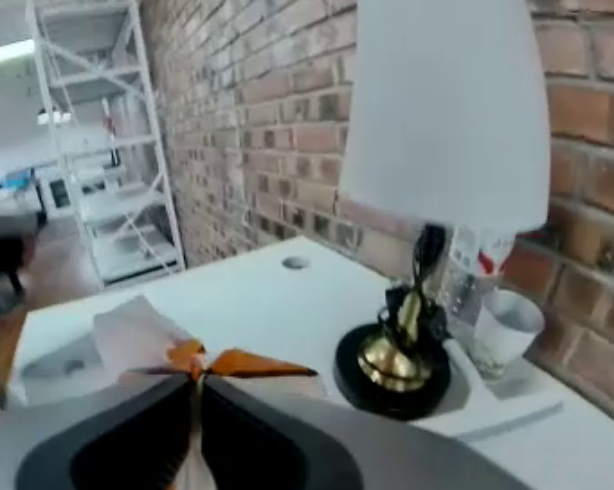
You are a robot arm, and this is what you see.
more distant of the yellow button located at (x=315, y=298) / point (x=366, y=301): Not in the image
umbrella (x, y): Not in the image
